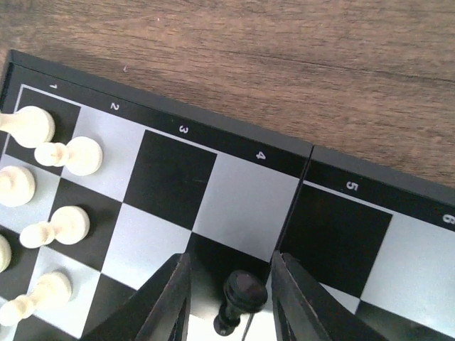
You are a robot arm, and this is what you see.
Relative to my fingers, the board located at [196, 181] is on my left.
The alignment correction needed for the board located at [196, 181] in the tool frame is 1.3 cm left and 2.2 cm up.
